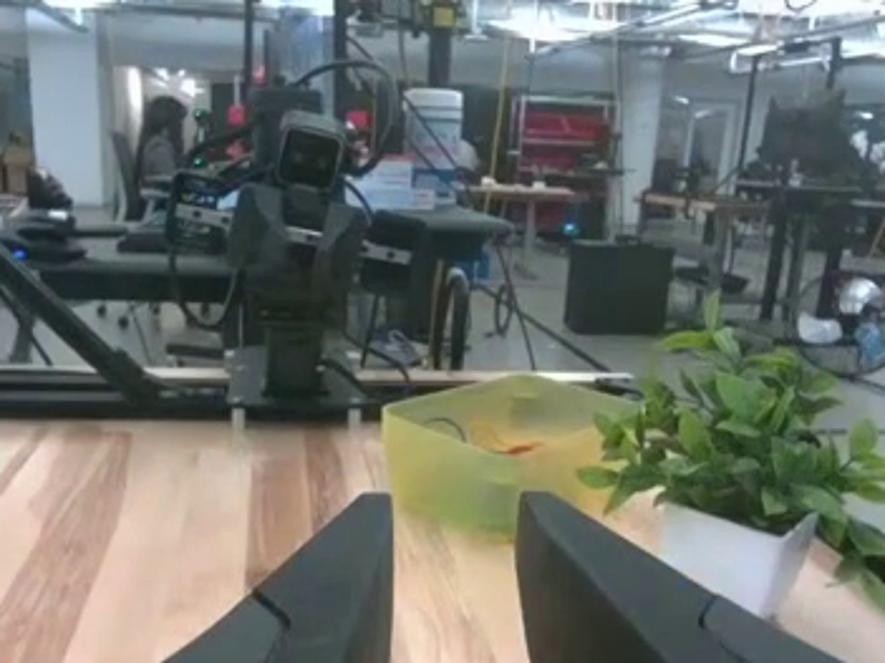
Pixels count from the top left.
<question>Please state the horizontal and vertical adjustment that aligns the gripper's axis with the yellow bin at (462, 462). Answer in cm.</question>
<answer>You'd move 4.3cm right and 18.5cm down.</answer>
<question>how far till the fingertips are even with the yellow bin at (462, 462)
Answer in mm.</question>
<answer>Still 399mm.</answer>
